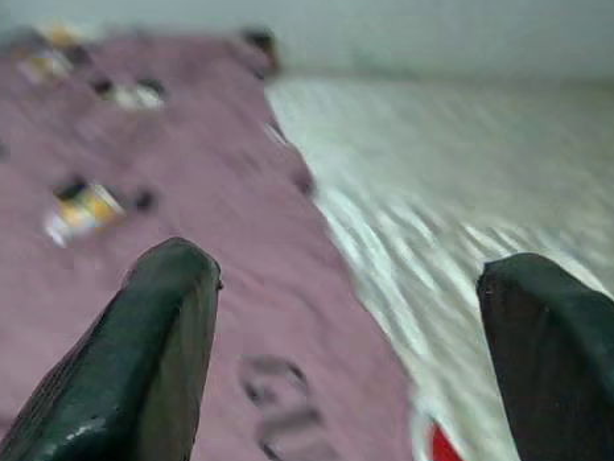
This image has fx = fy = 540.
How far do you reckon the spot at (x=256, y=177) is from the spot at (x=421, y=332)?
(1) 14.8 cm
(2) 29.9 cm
2
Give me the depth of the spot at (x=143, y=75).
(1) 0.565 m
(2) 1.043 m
2
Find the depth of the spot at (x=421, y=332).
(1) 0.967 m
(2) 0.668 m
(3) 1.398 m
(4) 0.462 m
4
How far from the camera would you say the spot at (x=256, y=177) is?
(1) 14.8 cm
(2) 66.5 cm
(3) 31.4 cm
2
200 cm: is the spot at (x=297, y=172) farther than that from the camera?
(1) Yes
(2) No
2
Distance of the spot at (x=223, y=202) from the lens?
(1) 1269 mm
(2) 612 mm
2
